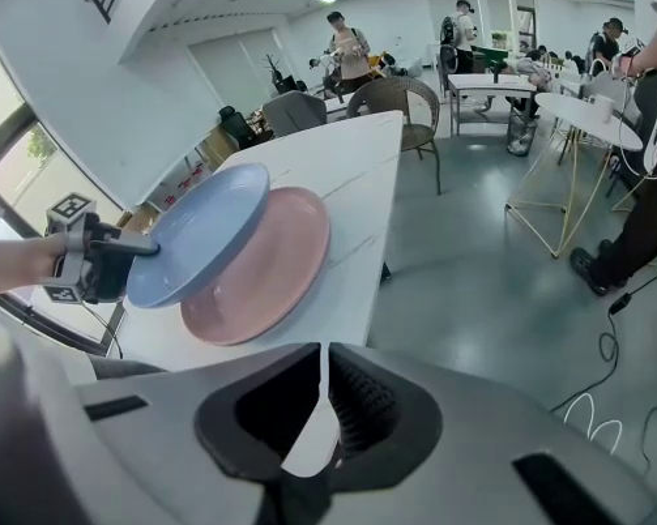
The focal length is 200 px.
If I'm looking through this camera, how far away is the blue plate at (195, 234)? 28.1 cm.
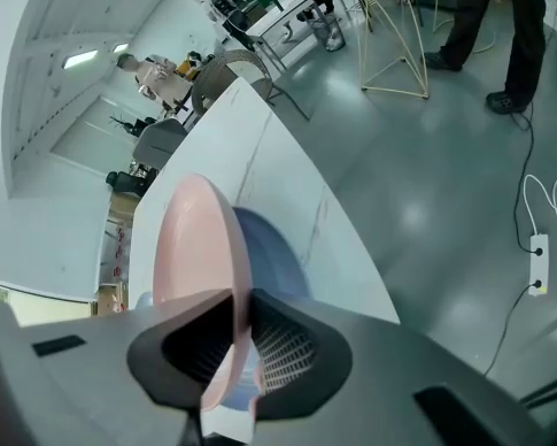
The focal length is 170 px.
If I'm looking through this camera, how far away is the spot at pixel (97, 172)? 215.8 cm.
